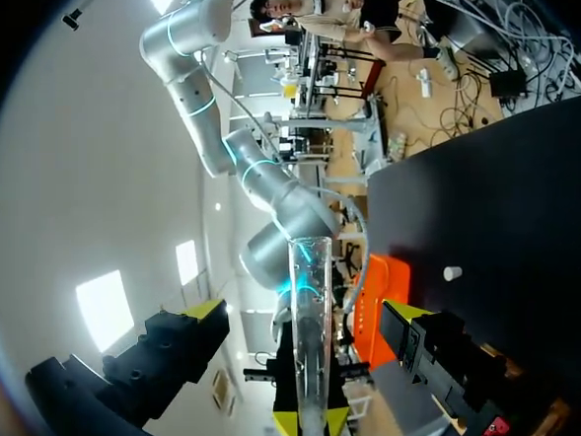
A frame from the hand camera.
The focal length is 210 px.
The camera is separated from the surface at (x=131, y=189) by 1.730 metres.
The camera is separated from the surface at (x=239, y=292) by 5.284 metres.
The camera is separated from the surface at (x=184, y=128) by 2.893 metres.
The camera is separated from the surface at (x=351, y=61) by 2.445 metres.
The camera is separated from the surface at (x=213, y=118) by 0.451 metres.
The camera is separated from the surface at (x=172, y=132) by 2.506 metres.
